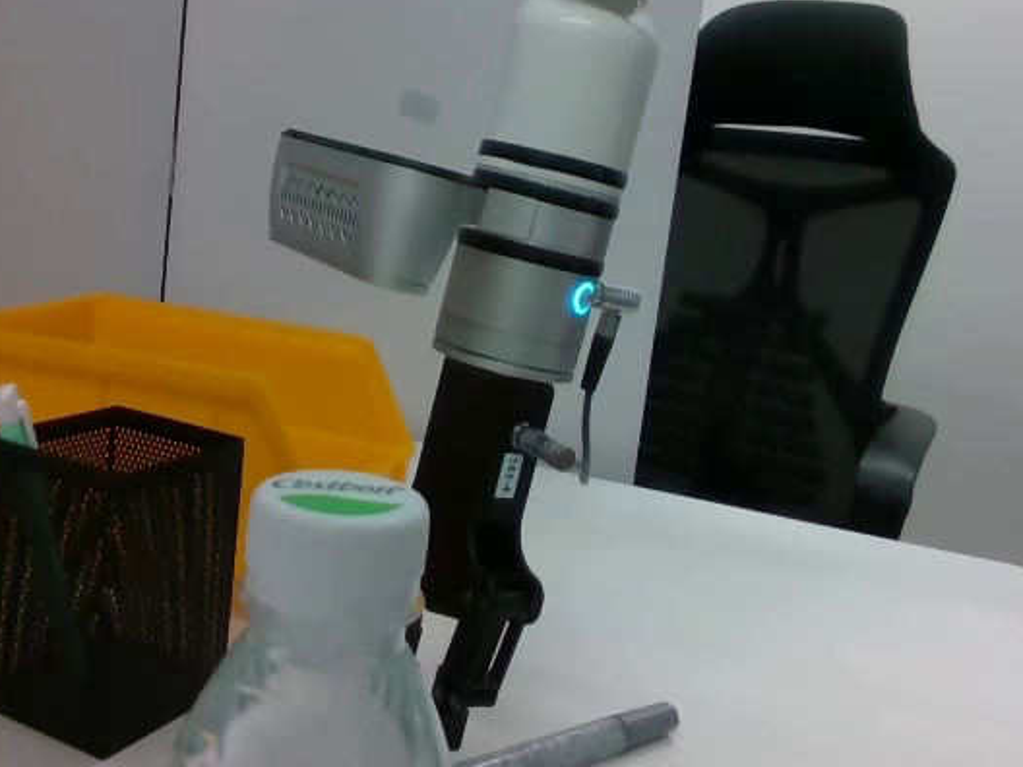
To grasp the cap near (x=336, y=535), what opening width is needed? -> Approximately 1.2 inches.
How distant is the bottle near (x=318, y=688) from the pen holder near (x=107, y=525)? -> Approximately 10.1 inches.
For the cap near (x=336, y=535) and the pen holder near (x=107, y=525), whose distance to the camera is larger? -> The pen holder.
